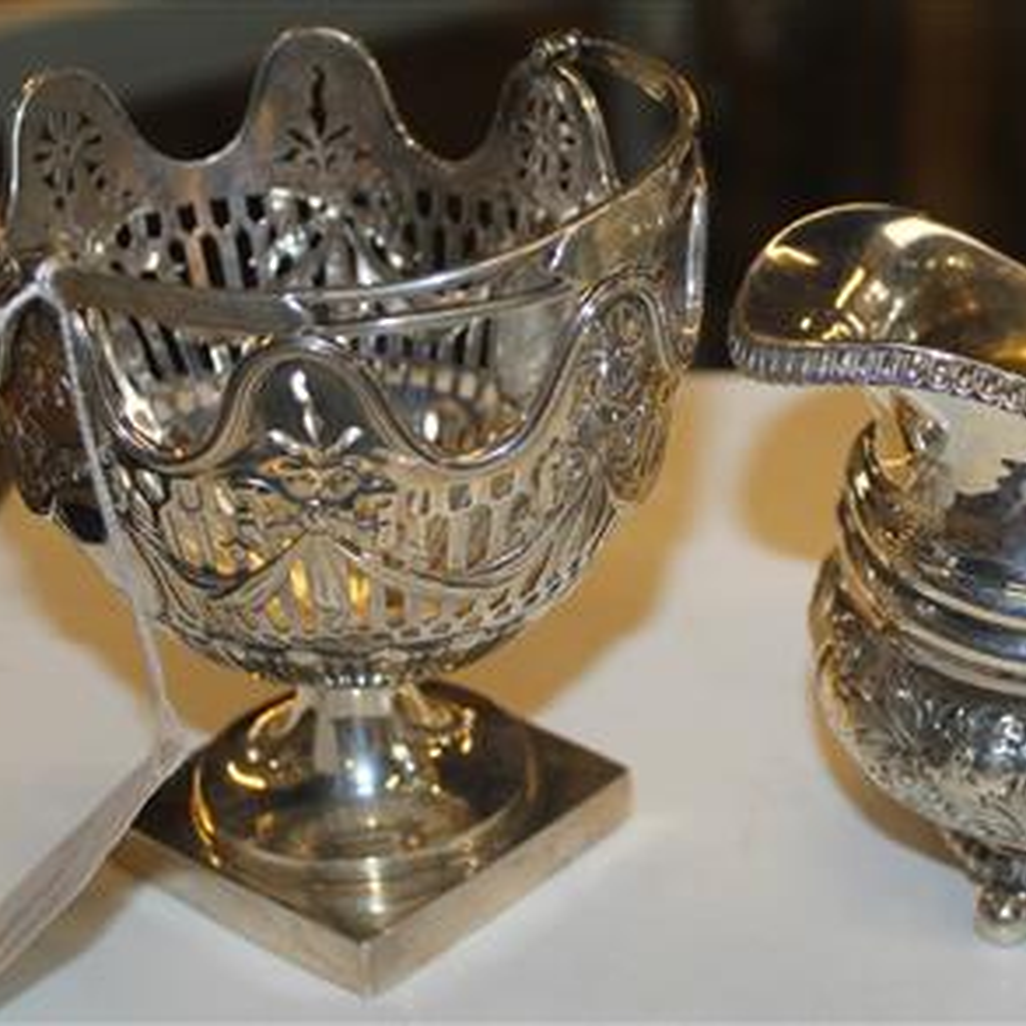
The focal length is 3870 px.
* **camera depth of the spot at (555, 131):** 57 centimeters
* **range to the pierced silver basket at (344, 446):** 48 centimeters
* **the spot at (527, 516) camera distance:** 50 centimeters
